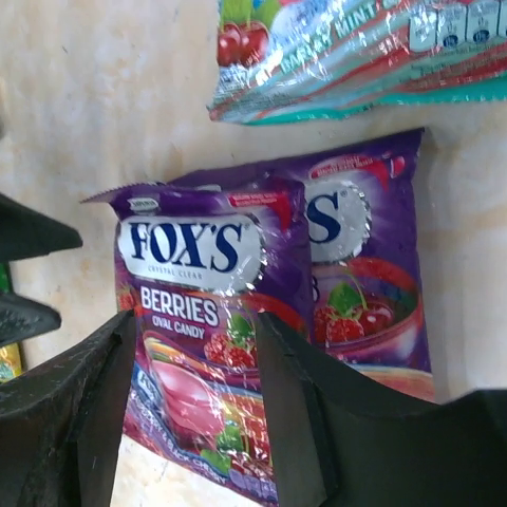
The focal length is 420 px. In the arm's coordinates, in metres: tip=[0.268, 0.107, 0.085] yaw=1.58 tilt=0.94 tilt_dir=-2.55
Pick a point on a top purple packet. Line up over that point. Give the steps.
Top purple packet: at (198, 318)
Where the gripper would land: (229, 302)
Error right in the image ≈ -0.019 m
Error up in the image ≈ -0.011 m
Image right, in the arm's axes = (cos(yaw), sin(yaw)) = (cos(1.58), sin(1.58)) = (-0.009, 1.000)
Image up, in the arm's axes = (-sin(yaw), cos(yaw)) = (-1.000, -0.009)
Move = error right × image right + error up × image up = -0.019 × (-0.009, 1.000) + (-0.011) × (-1.000, -0.009) = (0.011, -0.019) m
New position = tip + move = (0.268, 0.107) + (0.011, -0.019) = (0.279, 0.088) m
Length of the move = √(0.011² + (-0.019)²) = 0.022 m
Lined up to begin with (within 0.02 m)? 0.022 ≥ 0.02, so no
